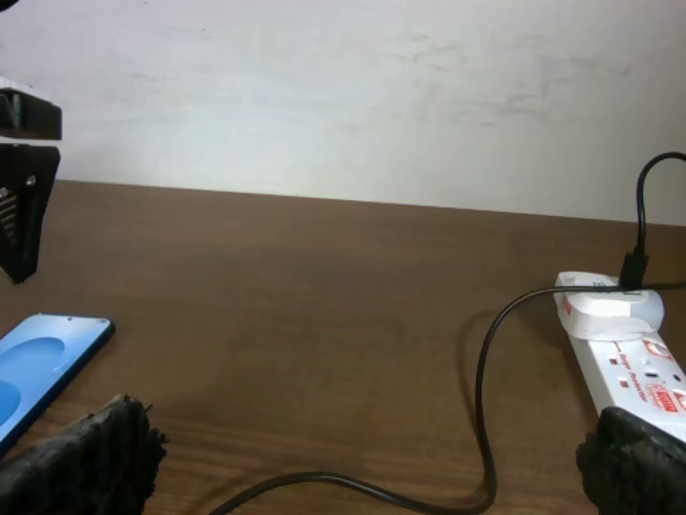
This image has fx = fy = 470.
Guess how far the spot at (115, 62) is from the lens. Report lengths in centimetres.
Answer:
Roughly 58.8 cm from the viewpoint.
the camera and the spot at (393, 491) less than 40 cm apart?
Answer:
yes
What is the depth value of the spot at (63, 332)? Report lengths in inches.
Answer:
It's about 14.7 in away.
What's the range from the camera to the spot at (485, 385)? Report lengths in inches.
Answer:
Around 13.1 in.
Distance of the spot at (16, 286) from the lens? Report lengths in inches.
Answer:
That's 17.5 in.
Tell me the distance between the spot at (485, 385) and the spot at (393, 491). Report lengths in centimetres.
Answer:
Roughly 11.0 cm in a straight line.
